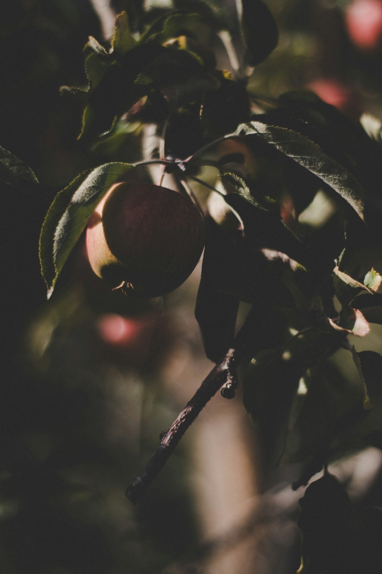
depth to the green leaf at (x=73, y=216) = 28.2 centimetres.
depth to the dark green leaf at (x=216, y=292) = 34.2 centimetres.
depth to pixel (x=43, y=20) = 44.7 centimetres.
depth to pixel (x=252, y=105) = 39.7 centimetres.
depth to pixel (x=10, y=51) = 41.8 centimetres.
